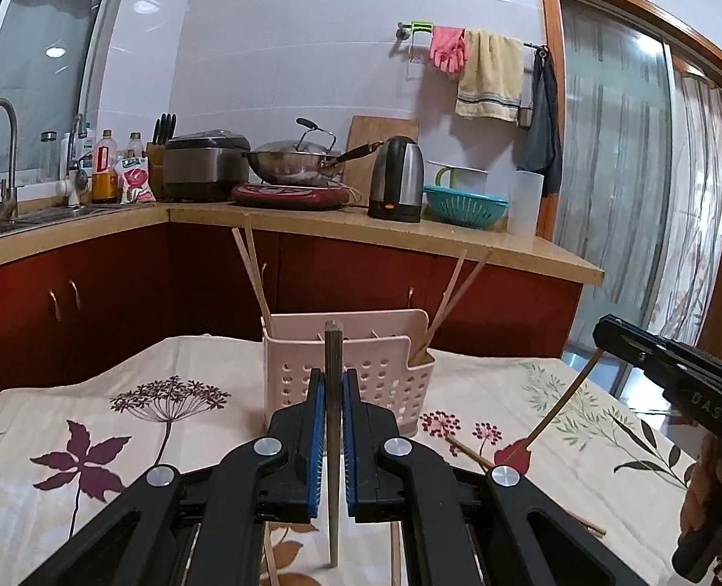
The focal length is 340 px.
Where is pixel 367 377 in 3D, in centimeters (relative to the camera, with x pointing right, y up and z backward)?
(0.7, -8.2, -32.8)

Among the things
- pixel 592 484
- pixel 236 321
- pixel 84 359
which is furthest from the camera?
pixel 236 321

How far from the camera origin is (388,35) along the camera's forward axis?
3.498 ft

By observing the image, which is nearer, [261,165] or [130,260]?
[130,260]

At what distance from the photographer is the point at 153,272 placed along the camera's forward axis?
2.678ft

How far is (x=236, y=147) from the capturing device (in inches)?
39.22

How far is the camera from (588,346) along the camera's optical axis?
1.467 metres

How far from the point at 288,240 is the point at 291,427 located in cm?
73.2

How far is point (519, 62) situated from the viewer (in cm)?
93.4

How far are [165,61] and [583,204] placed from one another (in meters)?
2.078

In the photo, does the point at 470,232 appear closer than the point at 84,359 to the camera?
No

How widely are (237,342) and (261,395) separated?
19.3 centimetres

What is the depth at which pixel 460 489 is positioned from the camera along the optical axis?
6.9 cm

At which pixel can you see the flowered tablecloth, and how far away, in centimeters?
(55, 437), 25.2 centimeters

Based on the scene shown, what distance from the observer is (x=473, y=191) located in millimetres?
1017

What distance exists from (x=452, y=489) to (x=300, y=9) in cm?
163.4

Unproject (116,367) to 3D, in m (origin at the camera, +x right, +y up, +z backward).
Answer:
(-0.420, -0.130, -0.475)

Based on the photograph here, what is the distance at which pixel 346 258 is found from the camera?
0.767 meters
